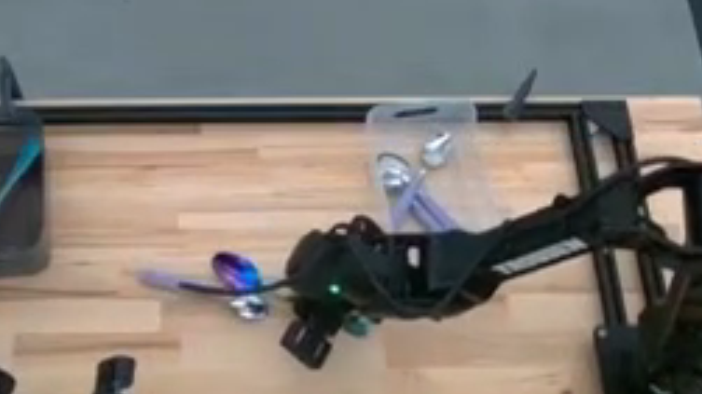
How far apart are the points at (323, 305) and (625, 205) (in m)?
0.371
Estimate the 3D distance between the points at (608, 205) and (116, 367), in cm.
46.8
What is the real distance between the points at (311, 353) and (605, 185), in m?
0.371
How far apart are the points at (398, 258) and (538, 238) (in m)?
0.152
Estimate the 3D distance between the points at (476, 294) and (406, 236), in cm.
9.4
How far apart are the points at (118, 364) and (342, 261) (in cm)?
23.8
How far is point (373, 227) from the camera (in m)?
1.021
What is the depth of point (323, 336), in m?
0.981
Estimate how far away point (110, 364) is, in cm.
86.7
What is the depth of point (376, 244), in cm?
102.3
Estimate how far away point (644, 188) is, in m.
0.734
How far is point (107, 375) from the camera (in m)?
0.866
